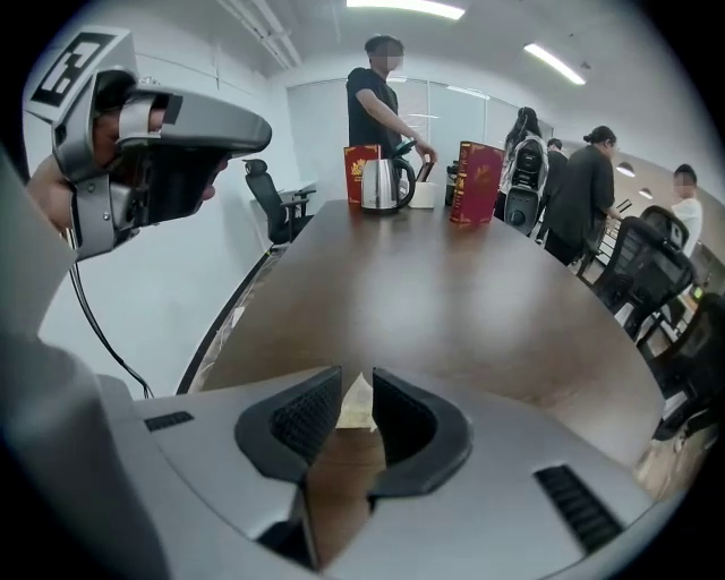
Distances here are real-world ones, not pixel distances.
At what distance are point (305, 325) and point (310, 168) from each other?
3.059m

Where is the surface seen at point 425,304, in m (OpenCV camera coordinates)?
(0.103, 0.030, 0.258)

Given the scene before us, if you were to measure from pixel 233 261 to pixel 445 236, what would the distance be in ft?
5.811

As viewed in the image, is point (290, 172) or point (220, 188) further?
point (290, 172)

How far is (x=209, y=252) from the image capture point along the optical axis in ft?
3.700

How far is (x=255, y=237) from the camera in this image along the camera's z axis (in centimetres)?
180.5

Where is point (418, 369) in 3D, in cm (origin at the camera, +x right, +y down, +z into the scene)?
(6.7, 9.7, 17.9)

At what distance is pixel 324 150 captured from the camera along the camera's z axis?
2.296 m

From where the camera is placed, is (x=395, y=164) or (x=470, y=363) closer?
(x=470, y=363)

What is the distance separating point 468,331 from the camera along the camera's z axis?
21.2 centimetres

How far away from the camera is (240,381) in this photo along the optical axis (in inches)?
6.63

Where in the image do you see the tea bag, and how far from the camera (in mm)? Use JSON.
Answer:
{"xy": [355, 403], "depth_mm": 152}

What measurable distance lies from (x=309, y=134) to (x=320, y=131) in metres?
0.165

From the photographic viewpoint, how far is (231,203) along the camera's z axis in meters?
1.368

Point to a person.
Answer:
(380, 109)

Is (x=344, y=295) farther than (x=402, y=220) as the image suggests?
No

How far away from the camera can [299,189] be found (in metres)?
1.717

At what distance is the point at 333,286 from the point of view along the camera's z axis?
0.305m

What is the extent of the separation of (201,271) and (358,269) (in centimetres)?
141.0
